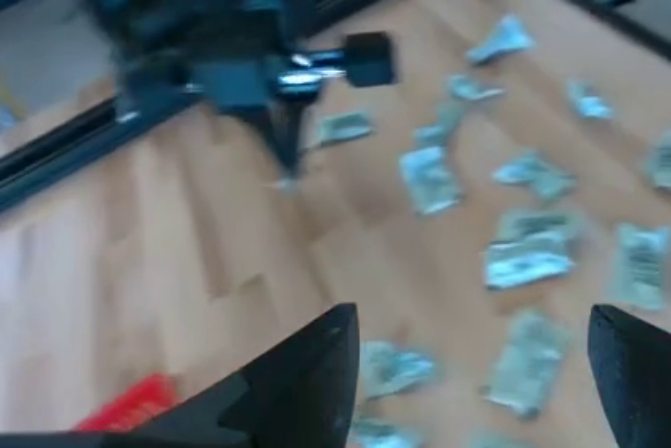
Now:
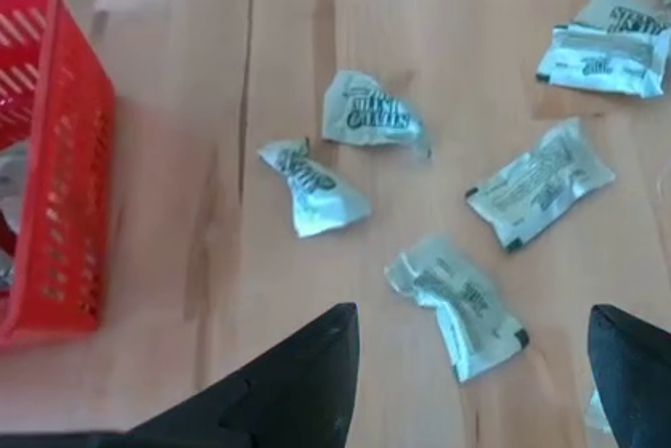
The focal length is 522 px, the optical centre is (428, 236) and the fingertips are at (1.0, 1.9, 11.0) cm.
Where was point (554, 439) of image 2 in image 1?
out of view
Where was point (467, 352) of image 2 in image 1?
out of view
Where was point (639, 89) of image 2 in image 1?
[559, 267]
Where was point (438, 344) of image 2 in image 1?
out of view
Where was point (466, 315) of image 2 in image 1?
out of view
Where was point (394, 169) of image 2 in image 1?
[424, 398]
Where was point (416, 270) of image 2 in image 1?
out of view
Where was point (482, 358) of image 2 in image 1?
out of view
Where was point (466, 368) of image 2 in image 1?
out of view
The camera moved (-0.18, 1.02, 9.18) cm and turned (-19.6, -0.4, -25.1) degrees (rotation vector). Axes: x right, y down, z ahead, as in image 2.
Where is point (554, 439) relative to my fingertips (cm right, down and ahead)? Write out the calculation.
In image 1: out of view, so can't triangulate
Depth by eye: about 18.6 cm
Right of the camera = (x - centre x) * depth / focal length = (554 - 428) * 18.6 / 522 = 4.5 cm
Down from the camera = (y - centre y) * depth / focal length = (439 - 236) * 18.6 / 522 = 7.2 cm
From the fingertips = (right, down, depth) - fingertips = (4.5, 7.2, 18.6) - (1.0, 1.9, 11.0) = (3.5, 5.3, 7.6) cm
Between the fingers? no
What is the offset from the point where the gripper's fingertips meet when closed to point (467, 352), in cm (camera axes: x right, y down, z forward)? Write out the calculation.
In image 1: out of view, so can't triangulate
Depth by eye: about 19.0 cm
Right of the camera = (x - centre x) * depth / focal length = (467 - 428) * 19.0 / 522 = 1.4 cm
Down from the camera = (y - centre y) * depth / focal length = (352 - 236) * 19.0 / 522 = 4.2 cm
From the fingertips = (right, down, depth) - fingertips = (1.4, 4.2, 19.0) - (1.0, 1.9, 11.0) = (0.4, 2.3, 8.0) cm
Between the fingers? no
